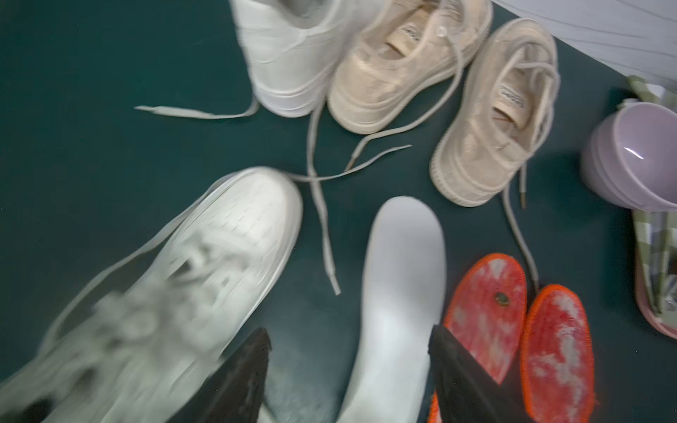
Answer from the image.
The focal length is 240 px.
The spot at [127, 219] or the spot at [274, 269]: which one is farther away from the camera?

Given the spot at [127, 219] and the spot at [274, 269], the farther one from the lens is the spot at [127, 219].

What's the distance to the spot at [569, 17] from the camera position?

As far as I can tell, the spot at [569, 17] is 36.0 centimetres from the camera.

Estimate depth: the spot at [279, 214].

The camera is separated from the spot at [279, 214] by 19.4 centimetres.

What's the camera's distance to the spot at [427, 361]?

Seen from the camera, the spot at [427, 361] lies at a depth of 22.2 centimetres.

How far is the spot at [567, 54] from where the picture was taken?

Relative to the camera, the spot at [567, 54] sits at a depth of 37.3 centimetres.

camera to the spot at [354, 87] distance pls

From where the picture was taken, the spot at [354, 87] is about 23.2 centimetres away.

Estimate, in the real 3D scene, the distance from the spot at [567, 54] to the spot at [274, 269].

The spot at [274, 269] lies at a distance from the spot at [567, 54] of about 52.2 centimetres.

